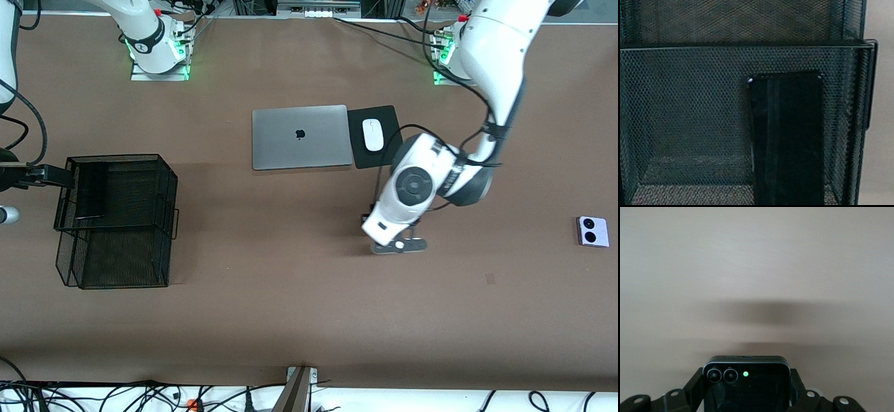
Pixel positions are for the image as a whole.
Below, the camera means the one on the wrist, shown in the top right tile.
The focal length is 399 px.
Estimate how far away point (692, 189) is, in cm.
47.5
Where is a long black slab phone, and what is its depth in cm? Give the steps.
Position in the image: (784, 145)
Edges: (752, 145), (823, 144)
Size in pixels = √((823 − 752)² + (145 − 144)²) = 71 px
Actual size ≈ 6.9 cm
Depth = focal length × actual size / size in pixels = 399 × 6.9 / 71 = 38.8 cm
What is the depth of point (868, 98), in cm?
36.5
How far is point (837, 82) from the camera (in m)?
0.402
